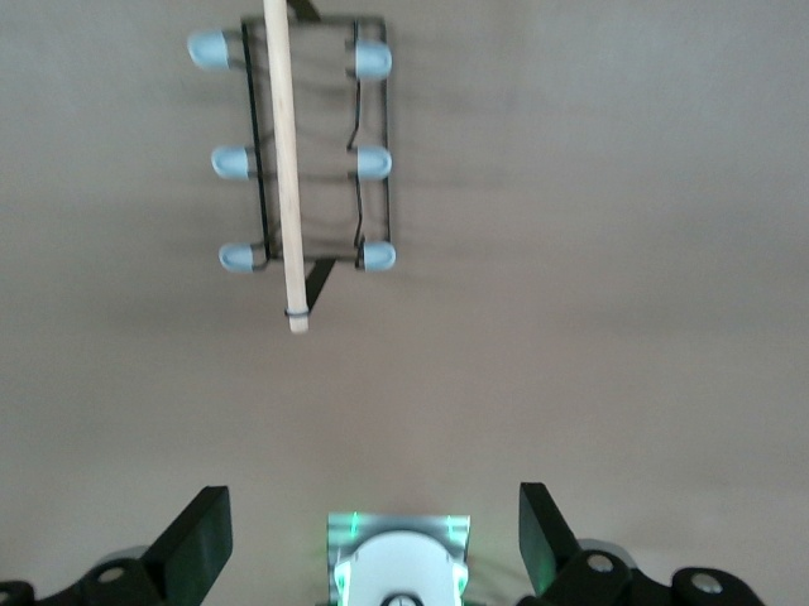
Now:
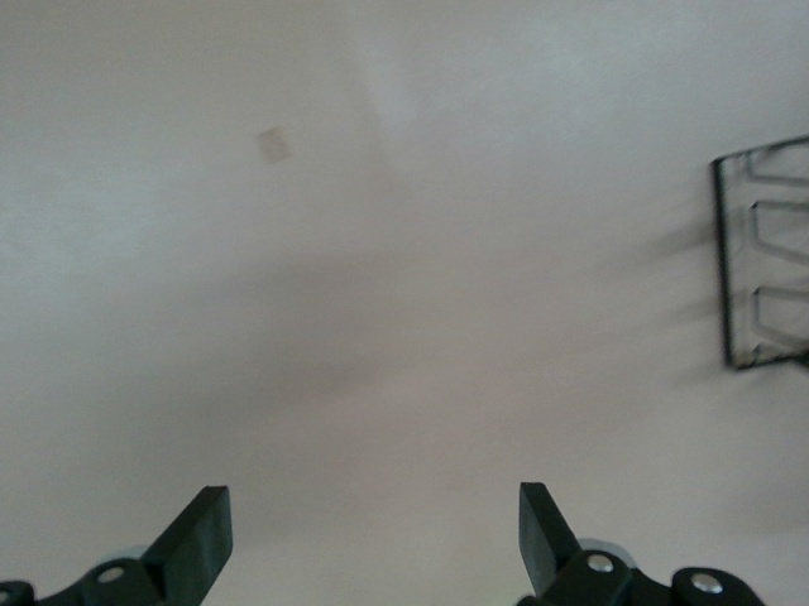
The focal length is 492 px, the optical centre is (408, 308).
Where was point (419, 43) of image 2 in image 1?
out of view
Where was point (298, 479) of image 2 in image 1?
[324, 321]
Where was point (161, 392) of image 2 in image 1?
[212, 188]
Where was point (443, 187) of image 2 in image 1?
[574, 63]
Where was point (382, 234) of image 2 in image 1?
[499, 91]
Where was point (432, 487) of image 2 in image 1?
[451, 365]
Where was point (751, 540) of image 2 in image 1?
[703, 487]
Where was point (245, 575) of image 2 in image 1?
[236, 405]
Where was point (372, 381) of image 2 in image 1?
[433, 242]
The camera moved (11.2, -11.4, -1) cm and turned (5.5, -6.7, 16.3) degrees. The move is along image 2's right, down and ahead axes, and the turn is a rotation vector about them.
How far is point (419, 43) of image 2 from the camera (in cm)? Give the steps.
Match in image 1: out of view, so can't triangulate
Depth ≈ 44.1 cm
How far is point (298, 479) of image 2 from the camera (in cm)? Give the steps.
Match in image 1: (324, 321)
Lens distortion: small
Without the rotation = (324, 321) rotated by (-5.5, 6.7, -16.3) degrees = (395, 382)
Shift in x = 395 − 298 = 97 px
Pixels from centre = 395 − 408 = -13 px
Depth = (focal length × move right − pixels from centre × move ahead) / shift = (492 × 11.2 − (-13) × (-1)) / 97 = (5510.4 − 13) / 97 = 5497.4 / 97 = 56.7 cm
